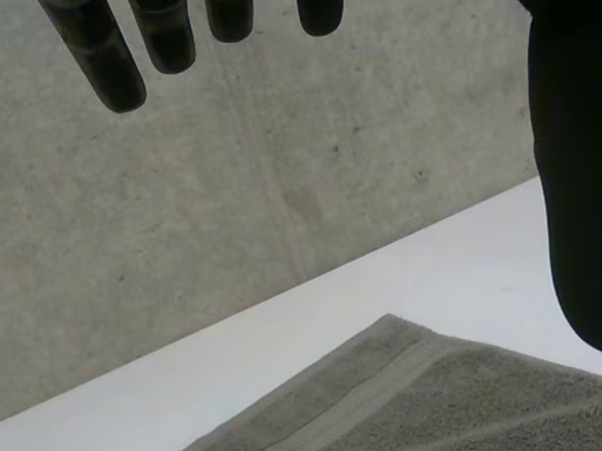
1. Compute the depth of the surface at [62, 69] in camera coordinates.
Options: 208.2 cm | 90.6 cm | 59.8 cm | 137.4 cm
59.8 cm
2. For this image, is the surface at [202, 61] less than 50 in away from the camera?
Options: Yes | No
Yes
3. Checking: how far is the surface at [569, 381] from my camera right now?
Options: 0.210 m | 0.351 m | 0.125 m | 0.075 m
0.351 m
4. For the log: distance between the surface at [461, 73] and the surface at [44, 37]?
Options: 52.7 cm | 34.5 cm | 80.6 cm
52.7 cm
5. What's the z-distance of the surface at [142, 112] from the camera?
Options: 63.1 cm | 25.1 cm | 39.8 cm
63.1 cm
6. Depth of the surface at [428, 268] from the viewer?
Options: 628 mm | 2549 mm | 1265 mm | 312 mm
628 mm
